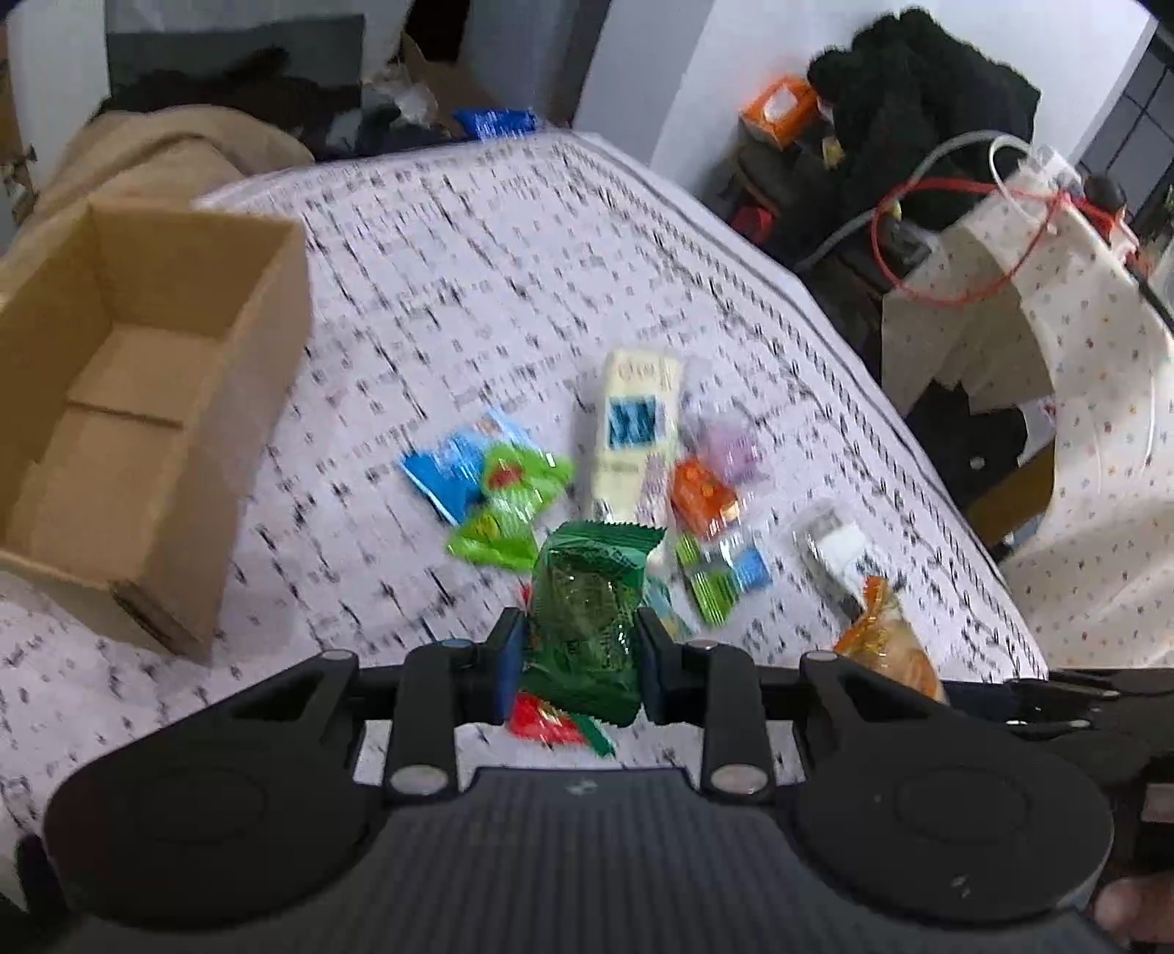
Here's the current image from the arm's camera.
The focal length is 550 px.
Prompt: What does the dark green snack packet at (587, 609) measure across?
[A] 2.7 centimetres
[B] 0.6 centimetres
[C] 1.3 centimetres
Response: A

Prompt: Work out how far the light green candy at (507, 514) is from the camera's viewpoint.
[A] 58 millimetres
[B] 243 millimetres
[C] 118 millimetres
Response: B

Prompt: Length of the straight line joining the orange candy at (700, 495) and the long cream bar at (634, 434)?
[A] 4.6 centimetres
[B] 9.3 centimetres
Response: A

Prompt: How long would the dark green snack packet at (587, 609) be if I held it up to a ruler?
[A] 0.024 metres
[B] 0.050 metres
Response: B

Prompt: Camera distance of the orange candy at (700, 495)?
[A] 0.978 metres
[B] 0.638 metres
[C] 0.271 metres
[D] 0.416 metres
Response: C

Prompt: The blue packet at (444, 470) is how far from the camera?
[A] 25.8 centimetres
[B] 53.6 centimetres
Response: A

